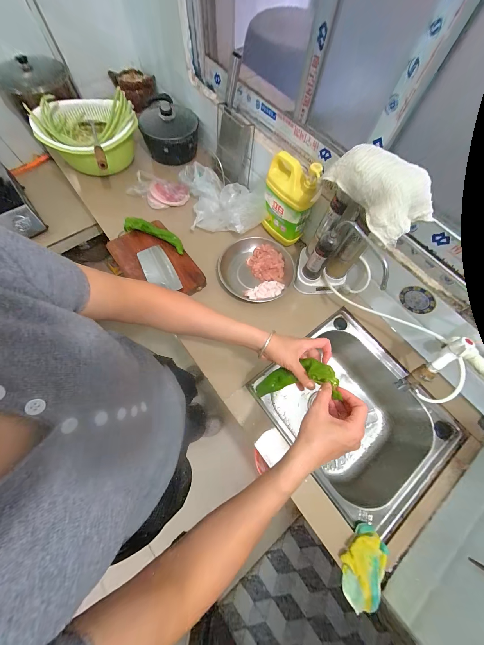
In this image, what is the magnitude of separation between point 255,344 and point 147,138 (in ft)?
2.97

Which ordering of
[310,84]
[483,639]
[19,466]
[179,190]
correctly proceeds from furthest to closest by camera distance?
[179,190] > [310,84] > [483,639] > [19,466]

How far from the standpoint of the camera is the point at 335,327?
2.172ft

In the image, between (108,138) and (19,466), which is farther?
(108,138)

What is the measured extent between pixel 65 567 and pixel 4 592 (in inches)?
1.26

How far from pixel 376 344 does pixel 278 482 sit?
0.51 m

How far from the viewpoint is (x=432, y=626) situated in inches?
13.41

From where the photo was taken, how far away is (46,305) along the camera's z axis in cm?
19.7

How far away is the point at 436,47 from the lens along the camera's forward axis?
323mm

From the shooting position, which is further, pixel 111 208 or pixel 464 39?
pixel 111 208

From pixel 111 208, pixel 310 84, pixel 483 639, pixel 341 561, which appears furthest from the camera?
pixel 111 208

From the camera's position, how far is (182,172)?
32.57 inches

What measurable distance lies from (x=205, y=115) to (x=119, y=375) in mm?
997

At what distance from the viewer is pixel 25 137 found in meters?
0.94

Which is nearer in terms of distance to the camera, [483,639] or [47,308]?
[47,308]

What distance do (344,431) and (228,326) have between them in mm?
234

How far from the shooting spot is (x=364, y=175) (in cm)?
39.4

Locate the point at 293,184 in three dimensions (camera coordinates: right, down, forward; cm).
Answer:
(13.4, -35.8, 57.4)

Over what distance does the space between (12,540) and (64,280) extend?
0.714 feet

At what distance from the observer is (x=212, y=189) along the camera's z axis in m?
0.74

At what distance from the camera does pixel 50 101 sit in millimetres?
719

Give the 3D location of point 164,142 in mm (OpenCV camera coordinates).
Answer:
(-282, -658, 810)

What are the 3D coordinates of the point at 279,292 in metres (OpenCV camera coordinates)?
(0.109, -0.087, 0.647)
